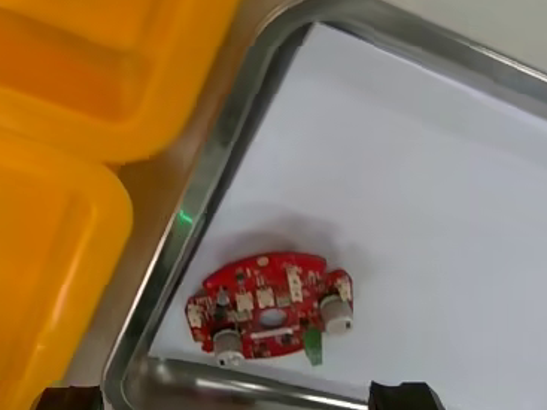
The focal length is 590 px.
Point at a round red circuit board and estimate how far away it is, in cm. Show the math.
Location: (258, 306)
Edge pixels: (189, 320), (351, 289)
Apparent size = sqrt((351 - 189)**2 + (320 - 289)**2) = 165 px
True size ~ 8.9 cm
Depth = focal length * true size / apparent size = 590 * 8.9 / 165 = 31.8 cm
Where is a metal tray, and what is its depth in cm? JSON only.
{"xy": [142, 388], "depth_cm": 32.3}
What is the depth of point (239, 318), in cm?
31.9
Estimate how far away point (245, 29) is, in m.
0.26
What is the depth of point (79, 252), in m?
0.22
